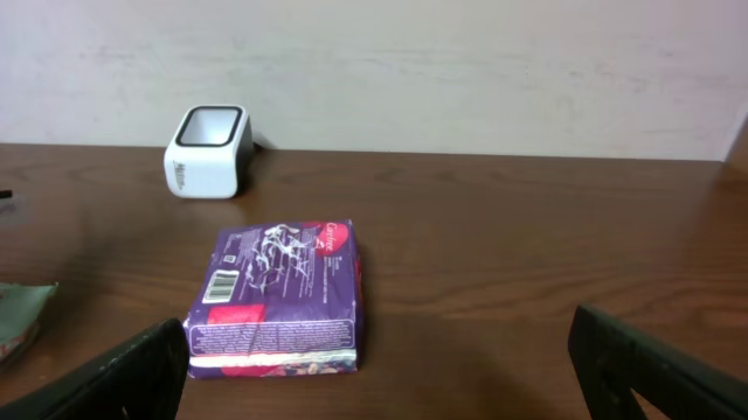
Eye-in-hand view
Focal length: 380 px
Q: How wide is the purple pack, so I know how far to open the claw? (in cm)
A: Something like 11.1 cm.
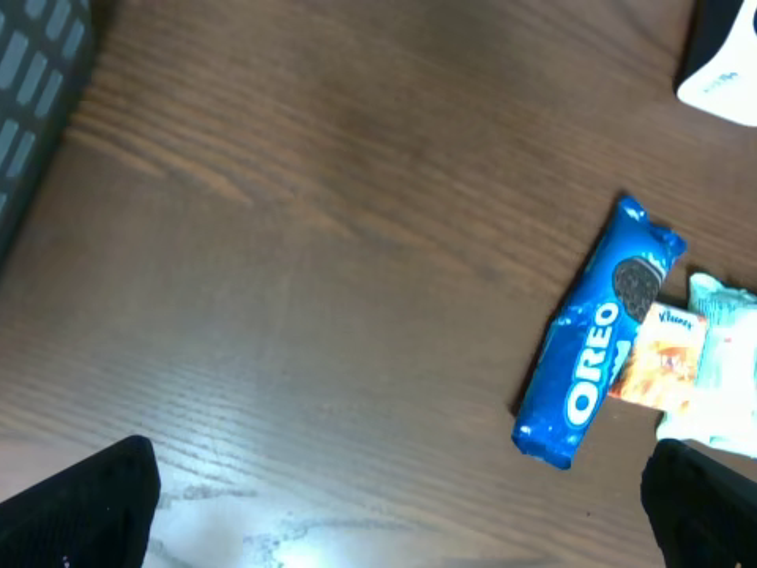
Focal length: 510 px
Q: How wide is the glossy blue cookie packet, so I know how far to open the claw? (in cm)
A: Something like 5.3 cm.
